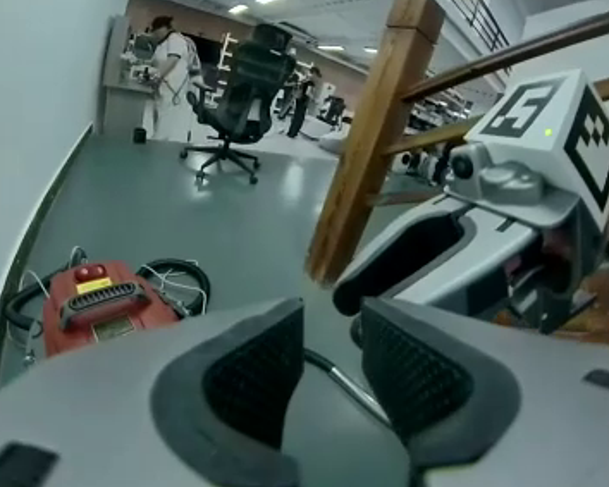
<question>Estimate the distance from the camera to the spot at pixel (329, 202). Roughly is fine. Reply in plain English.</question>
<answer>Close to 110 centimeters.</answer>
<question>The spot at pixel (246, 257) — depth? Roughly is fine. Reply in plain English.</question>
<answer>Close to 128 centimeters.</answer>
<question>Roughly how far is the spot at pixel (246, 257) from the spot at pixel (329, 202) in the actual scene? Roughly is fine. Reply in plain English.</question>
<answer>I get 49 centimeters.</answer>
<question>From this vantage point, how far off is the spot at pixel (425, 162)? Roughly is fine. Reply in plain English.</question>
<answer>389 centimeters.</answer>
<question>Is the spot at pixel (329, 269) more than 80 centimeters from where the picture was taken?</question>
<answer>yes</answer>
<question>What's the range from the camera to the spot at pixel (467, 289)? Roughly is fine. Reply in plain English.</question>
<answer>Maybe 11 centimeters.</answer>
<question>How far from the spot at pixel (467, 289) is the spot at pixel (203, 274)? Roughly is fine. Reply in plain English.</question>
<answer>It's about 107 centimeters.</answer>
